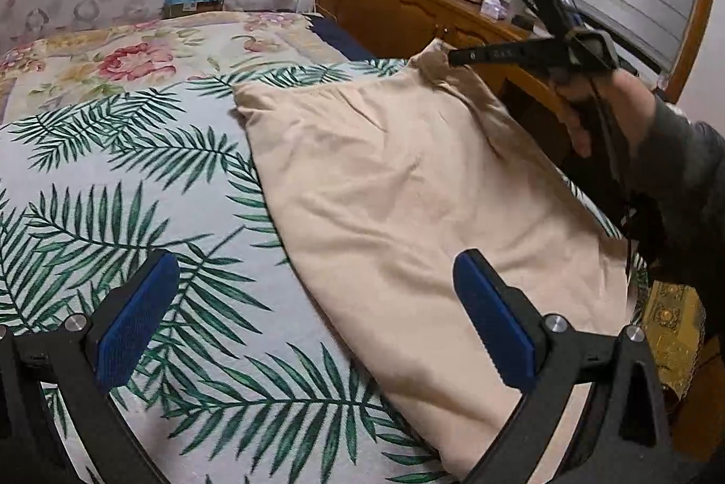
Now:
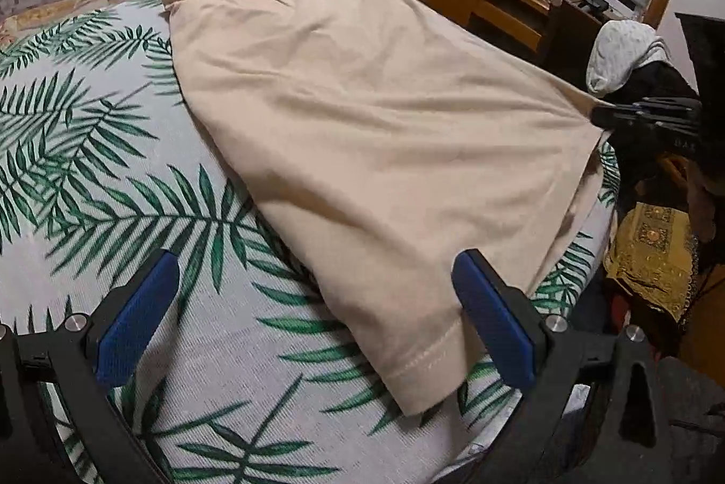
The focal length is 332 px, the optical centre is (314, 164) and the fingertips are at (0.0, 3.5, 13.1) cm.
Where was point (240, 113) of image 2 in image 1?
[359, 291]
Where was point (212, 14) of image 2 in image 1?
[301, 137]
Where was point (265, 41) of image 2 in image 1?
[364, 187]
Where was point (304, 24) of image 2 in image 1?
[400, 164]
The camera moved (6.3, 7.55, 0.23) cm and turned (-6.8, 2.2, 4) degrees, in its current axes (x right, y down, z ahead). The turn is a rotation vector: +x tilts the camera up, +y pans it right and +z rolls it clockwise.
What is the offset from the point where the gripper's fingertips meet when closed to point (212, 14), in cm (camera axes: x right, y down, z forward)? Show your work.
Match in image 1: (301, 137)
Lens distortion: too large to triangulate
Estimated depth ≈ 25.5 cm
Right of the camera ≈ -8.8 cm
Down from the camera ≈ -12.8 cm
Offset = (right, down, depth) - fingertips = (-8.8, -12.8, 25.5) - (0.0, 3.5, 13.1) = (-8.8, -16.3, 12.4) cm
Would the fingertips close on that exact spot? no
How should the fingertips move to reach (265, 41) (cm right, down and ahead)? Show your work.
Match in image 1: (364, 187)
Lens distortion: small
Without the rotation = (364, 187) rotated by (6.8, -2.2, -4) degrees = (351, 144)
Disparity in y = 144 - 41 = 103 px
Pixels from centre = 144 - 164 = -20 px
Depth = (focal length · move down - pixels from centre · move ahead) / disparity = (332 · 7.55 - (-20) · 0.23) / 103 = (2506.6 - (-4.6)) / 103 = 2511.2 / 103 = 24.4 cm
Right of the camera ≈ -3.8 cm
Down from the camera ≈ -9.5 cm
Offset = (right, down, depth) - fingertips = (-3.8, -9.5, 24.4) - (0.0, 3.5, 13.1) = (-3.8, -13.0, 11.3) cm
Would the fingertips close on that exact spot? no
